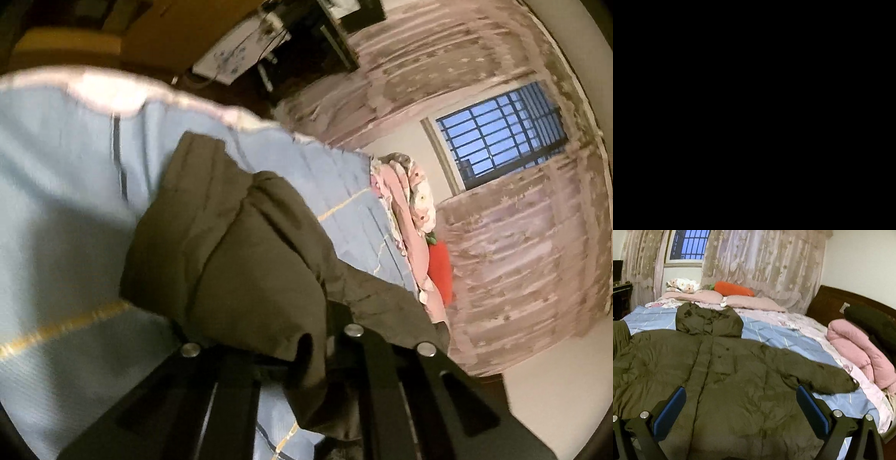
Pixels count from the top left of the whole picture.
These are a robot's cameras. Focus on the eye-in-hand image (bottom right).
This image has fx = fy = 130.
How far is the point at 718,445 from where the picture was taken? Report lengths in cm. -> Approximately 15.8cm.
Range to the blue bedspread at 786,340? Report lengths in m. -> Approximately 0.708m.
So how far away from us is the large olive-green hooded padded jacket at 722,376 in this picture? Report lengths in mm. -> Approximately 352mm.
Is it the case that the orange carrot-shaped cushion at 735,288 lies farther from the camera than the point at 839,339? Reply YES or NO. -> YES.
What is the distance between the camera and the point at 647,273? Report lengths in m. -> Approximately 1.069m.
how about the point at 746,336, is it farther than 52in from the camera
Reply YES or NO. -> NO.
